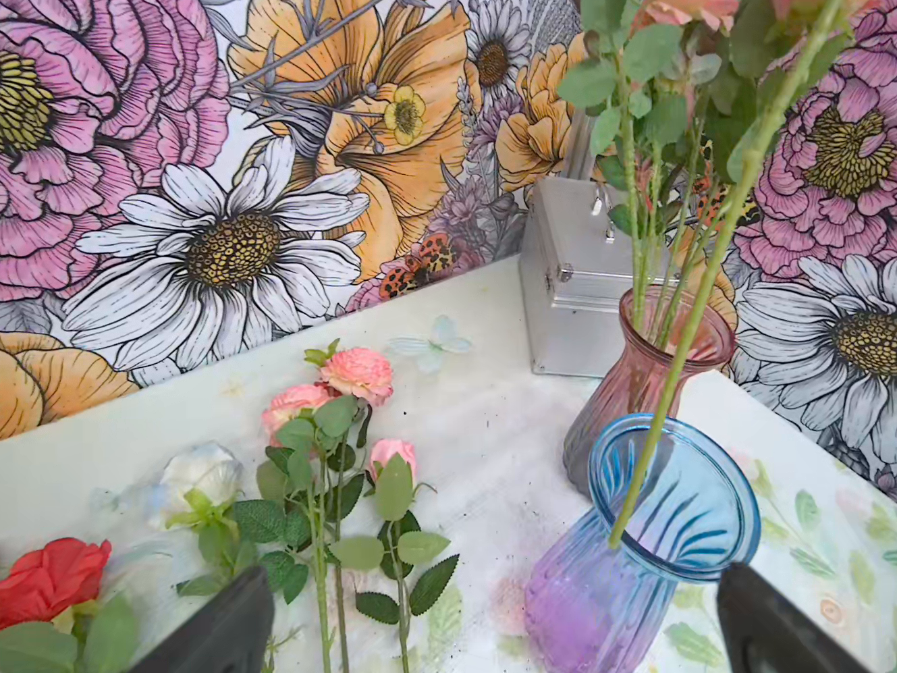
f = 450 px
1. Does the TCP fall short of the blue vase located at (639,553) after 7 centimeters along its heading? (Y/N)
Y.
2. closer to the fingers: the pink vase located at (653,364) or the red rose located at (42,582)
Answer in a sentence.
Relative to the fingertips, the closer of the pink vase located at (653,364) and the red rose located at (42,582) is the pink vase.
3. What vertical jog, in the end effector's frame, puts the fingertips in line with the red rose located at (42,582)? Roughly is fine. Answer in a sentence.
The gripper's vertical error to the red rose located at (42,582), expressed in its own frame, is 22 centimeters down.
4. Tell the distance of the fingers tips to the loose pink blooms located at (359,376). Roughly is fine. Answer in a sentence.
The distance separating the loose pink blooms located at (359,376) from the fingertips is 41 centimeters.
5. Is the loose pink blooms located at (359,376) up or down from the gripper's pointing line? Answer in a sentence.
To aim directly at the loose pink blooms located at (359,376), the end effector must shift, in its own frame, down.
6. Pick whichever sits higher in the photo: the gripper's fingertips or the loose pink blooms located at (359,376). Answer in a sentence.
In the photo, the loose pink blooms located at (359,376) appears higher than the gripper's fingertips.
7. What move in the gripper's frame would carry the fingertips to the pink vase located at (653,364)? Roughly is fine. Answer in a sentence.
Using the gripper's own axes, the move from the fingertips to the pink vase located at (653,364) is 13 centimeters right, 10 centimeters down and 26 centimeters forward.
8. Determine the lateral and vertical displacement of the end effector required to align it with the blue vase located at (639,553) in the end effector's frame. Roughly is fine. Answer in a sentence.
To line the gripper up with the blue vase located at (639,553) in its own frame, it should move 7 centimeters right and 11 centimeters down.
